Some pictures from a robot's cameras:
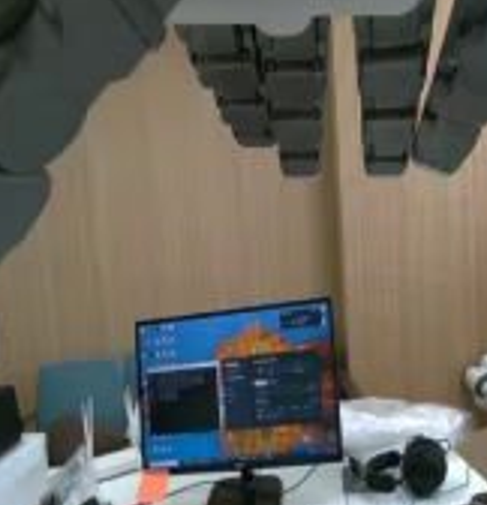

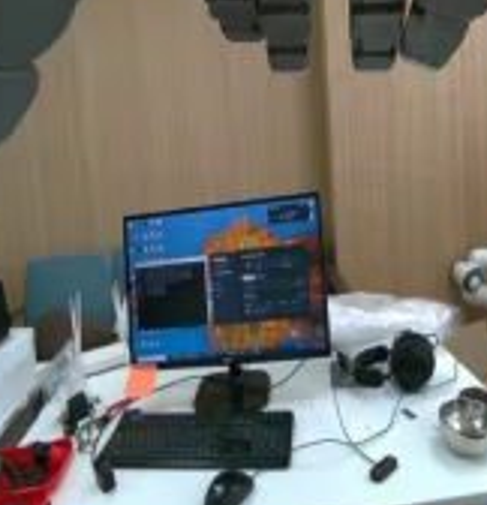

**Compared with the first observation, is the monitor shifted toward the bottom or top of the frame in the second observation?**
top

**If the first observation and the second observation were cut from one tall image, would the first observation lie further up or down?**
up

